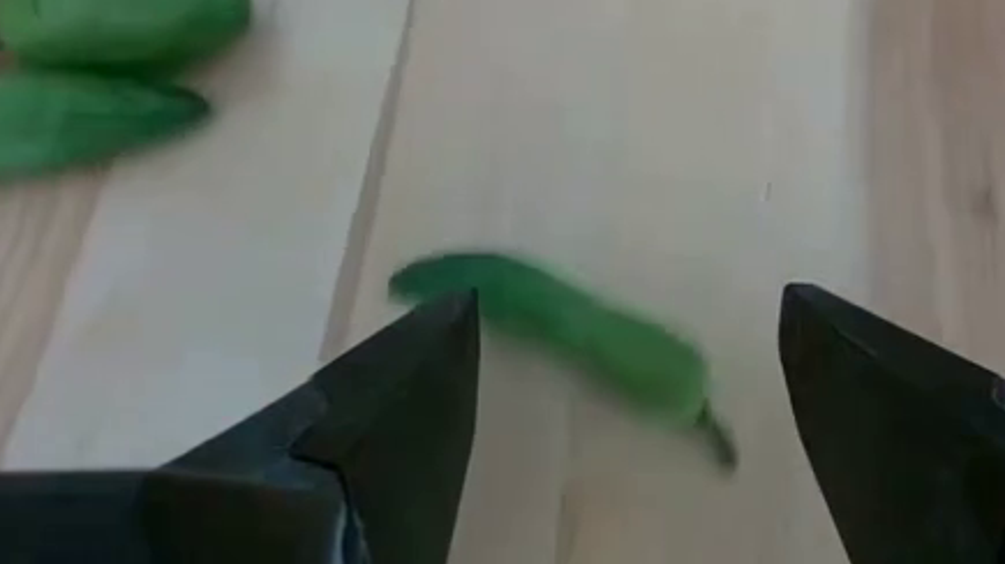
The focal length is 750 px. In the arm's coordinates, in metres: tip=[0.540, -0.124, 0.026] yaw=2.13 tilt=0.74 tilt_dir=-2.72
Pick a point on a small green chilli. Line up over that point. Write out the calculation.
Small green chilli: pixel (643, 361)
Where the gripper would land: (615, 338)
Gap right in the picture ≈ 0.005 m
Gap up in the picture ≈ -0.003 m
Picture right, in the arm's axes = (cos(yaw), sin(yaw)) = (cos(2.13), sin(2.13)) = (-0.531, 0.848)
Picture up, in the arm's axes = (-sin(yaw), cos(yaw)) = (-0.848, -0.531)
Move = gap right × picture right + gap up × picture up = 0.005 × (-0.531, 0.848) + (-0.003) × (-0.848, -0.531) = (0.000, 0.006) m
New position = tip + move = (0.540, -0.124) + (0.000, 0.006) = (0.540, -0.118) m
Distance to move = √(0.000² + 0.006²) = 0.006 m
Lined up to begin with (within 0.02 m)? 0.006 < 0.02, so yes
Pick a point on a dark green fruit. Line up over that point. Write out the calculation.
Dark green fruit: pixel (24, 123)
Where the gripper would land: (615, 338)
Gap right in the picture ≈ -0.097 m
Gap up in the picture ≈ 0.032 m
Picture right, in the arm's axes = (cos(yaw), sin(yaw)) = (cos(2.13), sin(2.13)) = (-0.531, 0.848)
Picture up, in the arm's axes = (-sin(yaw), cos(yaw)) = (-0.848, -0.531)
Move = gap right × picture right + gap up × picture up = -0.097 × (-0.531, 0.848) + 0.032 × (-0.848, -0.531) = (0.024, -0.099) m
New position = tip + move = (0.540, -0.124) + (0.024, -0.099) = (0.564, -0.223) m
Distance to move = √(0.024² + (-0.099)²) = 0.102 m
Lined up to begin with (within 0.02 m)? 0.102 ≥ 0.02, so no
